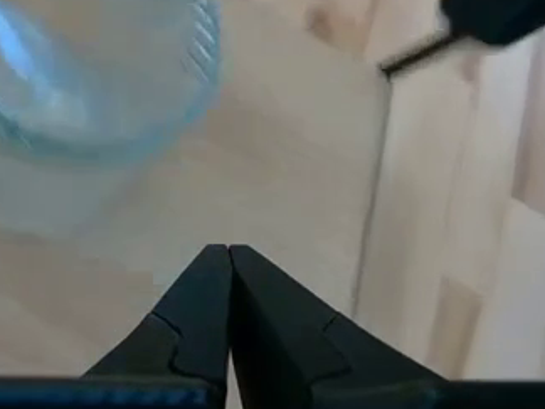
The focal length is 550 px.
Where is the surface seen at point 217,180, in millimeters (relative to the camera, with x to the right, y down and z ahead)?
(-21, -9, 205)

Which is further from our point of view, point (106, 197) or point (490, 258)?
point (490, 258)

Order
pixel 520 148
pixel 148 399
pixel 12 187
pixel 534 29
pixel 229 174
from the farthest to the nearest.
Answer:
pixel 520 148 > pixel 229 174 > pixel 12 187 > pixel 534 29 > pixel 148 399

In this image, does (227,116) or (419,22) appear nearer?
(227,116)

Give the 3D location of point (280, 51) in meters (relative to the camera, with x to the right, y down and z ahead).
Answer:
(0.003, -0.081, 0.290)

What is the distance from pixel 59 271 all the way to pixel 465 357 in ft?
0.76

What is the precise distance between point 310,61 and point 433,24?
0.10 metres

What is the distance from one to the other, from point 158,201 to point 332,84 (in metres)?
0.15

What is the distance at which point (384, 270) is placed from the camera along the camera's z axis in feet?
0.98

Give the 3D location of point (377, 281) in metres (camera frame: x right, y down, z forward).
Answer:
(0.052, 0.039, 0.294)

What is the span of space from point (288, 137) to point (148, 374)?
17.6cm

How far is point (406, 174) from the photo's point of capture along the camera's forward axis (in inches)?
12.58

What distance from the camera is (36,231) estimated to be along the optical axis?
6.56 inches

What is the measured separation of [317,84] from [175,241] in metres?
0.14

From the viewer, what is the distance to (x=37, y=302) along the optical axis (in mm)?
163

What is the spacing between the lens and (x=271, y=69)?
11.22 inches

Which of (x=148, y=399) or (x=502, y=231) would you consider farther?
(x=502, y=231)

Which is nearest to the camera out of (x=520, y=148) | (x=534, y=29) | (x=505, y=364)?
(x=534, y=29)

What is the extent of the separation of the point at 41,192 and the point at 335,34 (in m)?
0.20

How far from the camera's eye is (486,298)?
333 mm

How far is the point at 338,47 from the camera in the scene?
1.024 ft

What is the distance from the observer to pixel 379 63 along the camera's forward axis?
0.33 m

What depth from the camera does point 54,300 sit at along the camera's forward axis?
16.6cm
